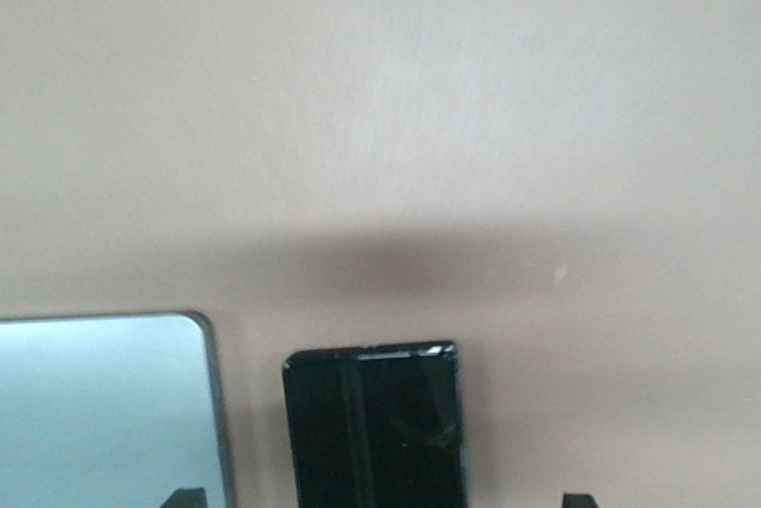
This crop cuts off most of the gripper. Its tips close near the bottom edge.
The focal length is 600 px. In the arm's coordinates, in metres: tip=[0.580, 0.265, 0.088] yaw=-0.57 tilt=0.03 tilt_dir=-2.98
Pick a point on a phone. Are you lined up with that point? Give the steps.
Phone: pixel (381, 494)
Going straight down, the gripper lands at: (407, 406)
Error right in the image ≈ -0.012 m
Error up in the image ≈ -0.039 m
Image right, in the arm's axes = (cos(yaw), sin(yaw)) = (cos(-0.57), sin(-0.57)) = (0.842, -0.540)
Image up, in the arm's axes = (-sin(yaw), cos(yaw)) = (0.540, 0.842)
Move = error right × image right + error up × image up = -0.012 × (0.842, -0.540) + (-0.039) × (0.540, 0.842) = (-0.031, -0.026) m
Target = tip + move = (0.580, 0.265) + (-0.031, -0.026) = (0.549, 0.239) m
Distance to move = √((-0.031)² + (-0.026)²) = 0.040 m
Lined up (within 0.02 m)? 0.040 ≥ 0.02, so no
